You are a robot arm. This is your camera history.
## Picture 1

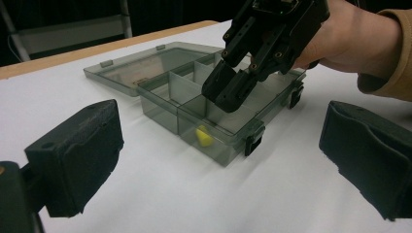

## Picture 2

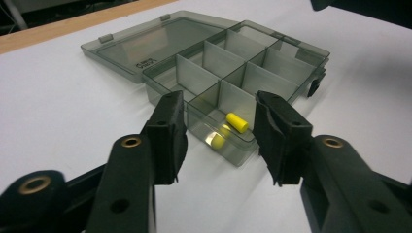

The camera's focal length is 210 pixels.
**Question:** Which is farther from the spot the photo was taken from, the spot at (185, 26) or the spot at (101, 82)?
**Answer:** It would be the spot at (185, 26).

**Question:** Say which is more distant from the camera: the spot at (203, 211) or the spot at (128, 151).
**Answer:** The spot at (203, 211), by depth.

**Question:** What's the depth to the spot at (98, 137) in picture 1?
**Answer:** About 73 millimetres.

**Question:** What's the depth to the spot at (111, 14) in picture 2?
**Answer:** It's 427 millimetres away.

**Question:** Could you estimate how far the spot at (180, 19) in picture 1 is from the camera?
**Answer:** Roughly 1752 millimetres.

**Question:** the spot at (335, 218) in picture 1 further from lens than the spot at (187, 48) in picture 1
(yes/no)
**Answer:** no

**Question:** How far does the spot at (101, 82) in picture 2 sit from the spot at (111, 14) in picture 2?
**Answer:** About 246 millimetres apart.

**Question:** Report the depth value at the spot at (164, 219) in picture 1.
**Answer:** Depth: 161 millimetres.

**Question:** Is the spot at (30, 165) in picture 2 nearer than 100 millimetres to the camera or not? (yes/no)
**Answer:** no

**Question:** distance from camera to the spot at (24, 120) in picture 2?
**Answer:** Around 210 millimetres.

